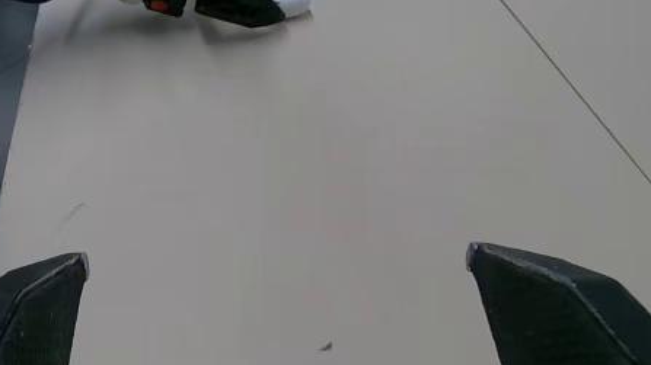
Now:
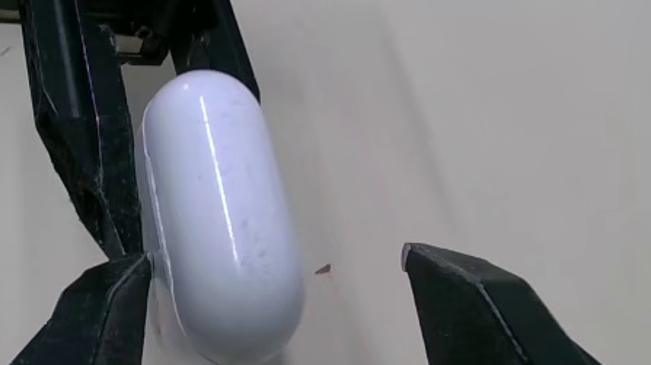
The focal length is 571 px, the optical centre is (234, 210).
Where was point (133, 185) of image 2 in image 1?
moved
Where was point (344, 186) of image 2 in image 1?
[337, 280]
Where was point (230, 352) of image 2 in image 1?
moved
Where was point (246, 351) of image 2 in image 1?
moved
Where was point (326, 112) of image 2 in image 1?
[319, 227]
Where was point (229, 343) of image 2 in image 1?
moved
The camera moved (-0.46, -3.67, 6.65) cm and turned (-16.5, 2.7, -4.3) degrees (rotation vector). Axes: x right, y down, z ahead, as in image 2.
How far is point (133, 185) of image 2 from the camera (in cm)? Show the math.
Match in image 1: it moved, so can't triangulate
Depth by eye ≈ 11.3 cm
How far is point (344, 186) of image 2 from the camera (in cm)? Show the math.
Match in image 1: (337, 280)
Lens distortion: small
Without the rotation = (337, 280) rotated by (16.5, -2.7, 4.3) degrees = (310, 121)
Disparity in y = 121 - 186 = -65 px
Pixels from centre = 121 - 210 = -89 px
Depth = (focal length · move down - pixels from centre · move ahead) / disparity = (571 · (-3.67) - (-89) · 6.65) / (-65) = (-2095.57 - (-591.85)) / (-65) = -1503.72 / (-65) = 23.1 cm
